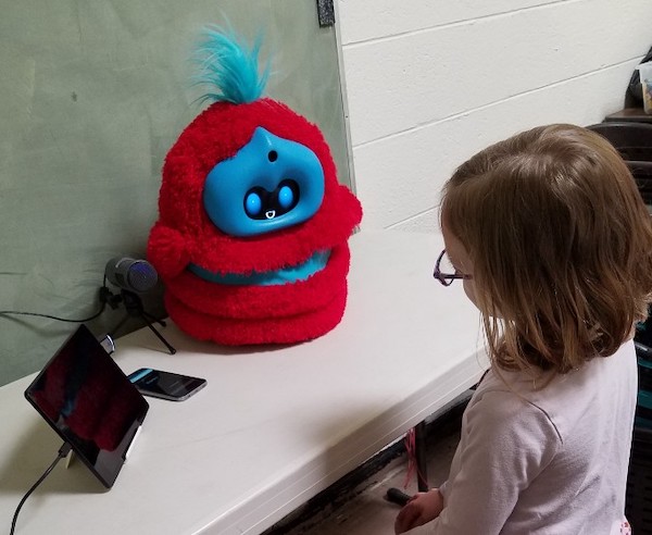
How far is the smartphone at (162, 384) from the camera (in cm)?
96.0
